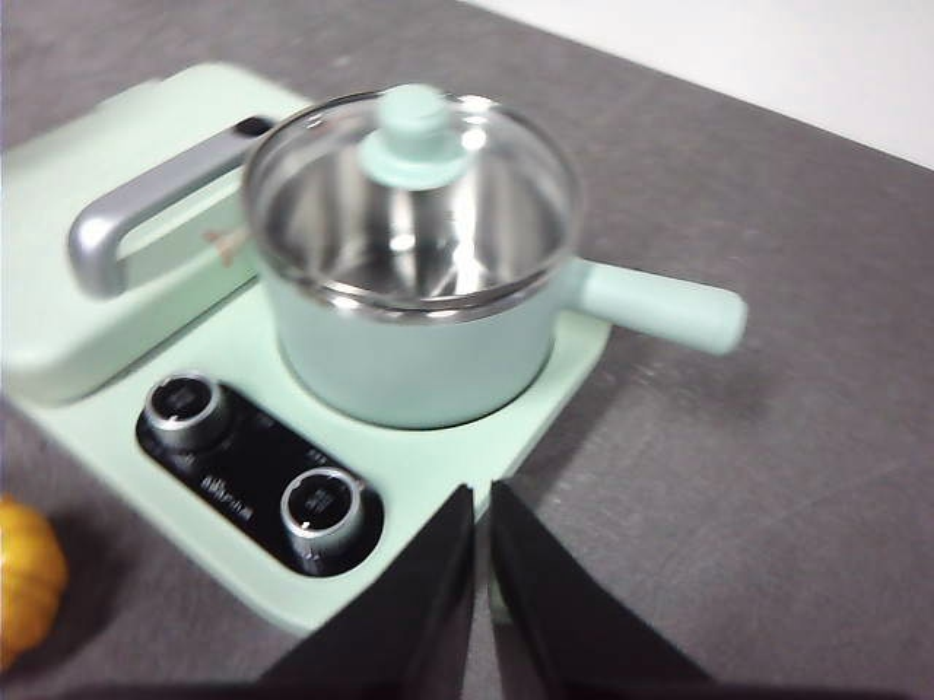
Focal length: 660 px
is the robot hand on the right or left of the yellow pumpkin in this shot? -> right
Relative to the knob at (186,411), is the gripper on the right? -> yes
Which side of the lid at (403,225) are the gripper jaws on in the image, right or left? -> right
